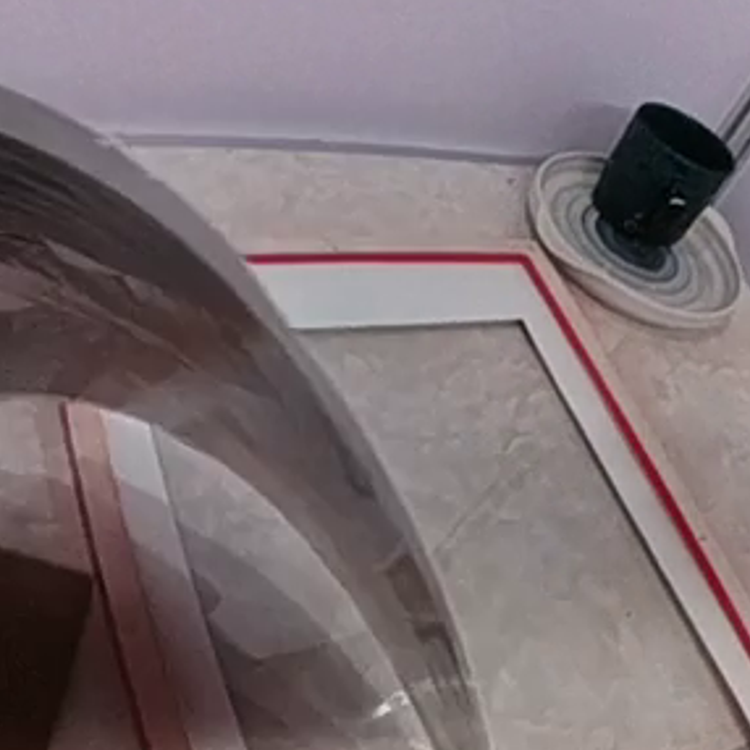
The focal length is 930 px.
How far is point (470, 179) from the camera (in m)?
0.68
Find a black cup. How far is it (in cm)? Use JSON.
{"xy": [670, 166], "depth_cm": 64.2}
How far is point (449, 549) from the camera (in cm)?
47.2
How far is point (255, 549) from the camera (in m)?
0.42
